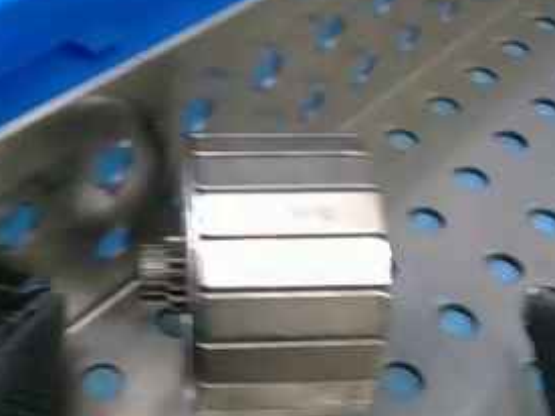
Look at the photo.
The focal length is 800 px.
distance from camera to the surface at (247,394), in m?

0.088

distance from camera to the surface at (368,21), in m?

0.137

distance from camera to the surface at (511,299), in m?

0.127

